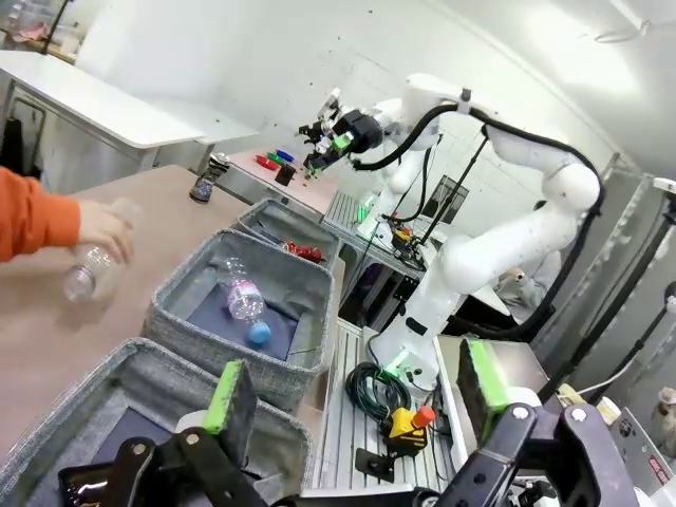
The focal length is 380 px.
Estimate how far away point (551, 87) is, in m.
3.02
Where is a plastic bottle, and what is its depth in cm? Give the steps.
Position in the image: (245, 300)
Edges: (229, 310), (260, 294)
Span in the image = √((260 - 229)² + (310 - 294)²) = 35 px
Physical span ≈ 5.6 cm
Depth = focal length × physical span / span in the image = 380 × 5.6 / 35 = 60.8 cm
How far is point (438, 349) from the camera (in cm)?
112.5
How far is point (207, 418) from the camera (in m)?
0.10
